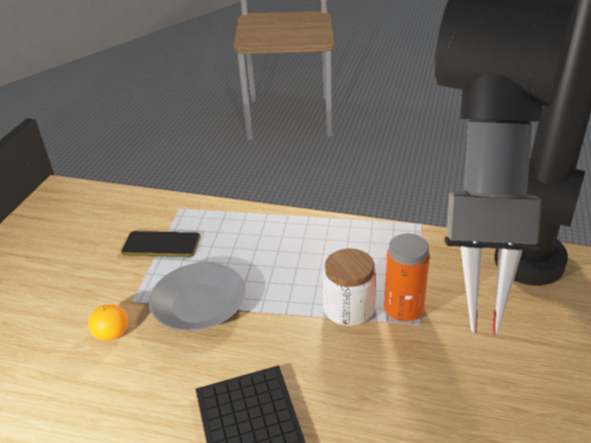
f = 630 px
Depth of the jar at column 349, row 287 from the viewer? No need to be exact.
about 100 centimeters
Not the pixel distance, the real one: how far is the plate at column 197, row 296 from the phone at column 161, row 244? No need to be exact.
about 16 centimeters
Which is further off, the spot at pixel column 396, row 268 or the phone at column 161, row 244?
the phone at column 161, row 244
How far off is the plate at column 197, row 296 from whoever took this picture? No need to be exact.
about 113 centimeters
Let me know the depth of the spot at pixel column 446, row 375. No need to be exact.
about 97 centimeters
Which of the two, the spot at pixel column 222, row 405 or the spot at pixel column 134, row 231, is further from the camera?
the spot at pixel column 134, row 231
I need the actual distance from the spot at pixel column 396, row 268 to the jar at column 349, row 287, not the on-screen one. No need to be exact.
about 8 centimeters
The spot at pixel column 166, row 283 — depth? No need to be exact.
about 114 centimeters
